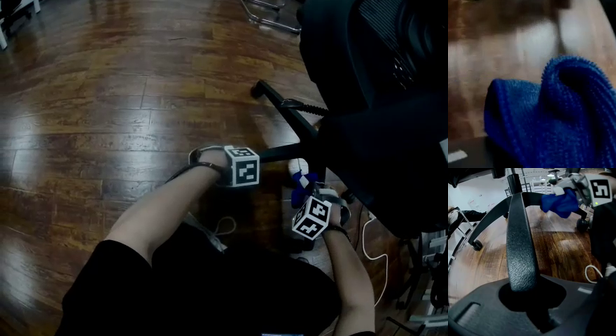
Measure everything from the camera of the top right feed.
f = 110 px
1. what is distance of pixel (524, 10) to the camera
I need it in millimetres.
about 186 millimetres
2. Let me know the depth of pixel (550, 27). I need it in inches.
about 7.7 inches
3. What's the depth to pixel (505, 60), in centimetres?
about 18.4 centimetres
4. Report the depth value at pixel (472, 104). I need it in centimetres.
about 17.6 centimetres
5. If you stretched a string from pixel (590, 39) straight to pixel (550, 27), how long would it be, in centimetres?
about 9.8 centimetres
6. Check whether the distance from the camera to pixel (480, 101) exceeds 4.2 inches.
yes
